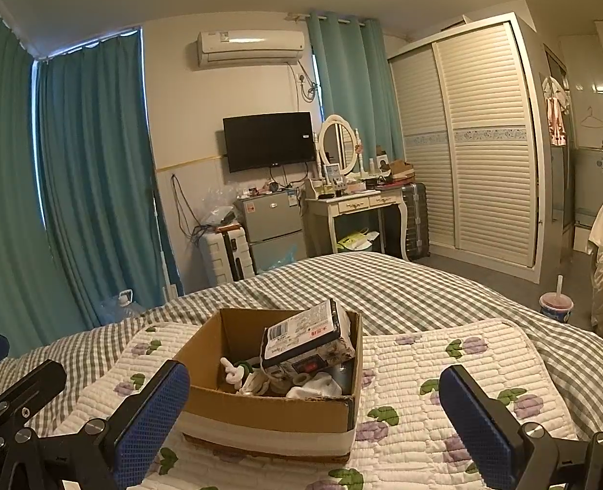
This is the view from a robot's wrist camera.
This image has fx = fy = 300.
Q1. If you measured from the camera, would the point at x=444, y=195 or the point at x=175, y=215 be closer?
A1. the point at x=175, y=215

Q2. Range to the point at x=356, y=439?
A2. 30.4cm

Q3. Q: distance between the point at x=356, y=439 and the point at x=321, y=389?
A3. 8.1cm

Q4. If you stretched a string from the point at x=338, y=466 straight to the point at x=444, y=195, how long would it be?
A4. 265.9cm

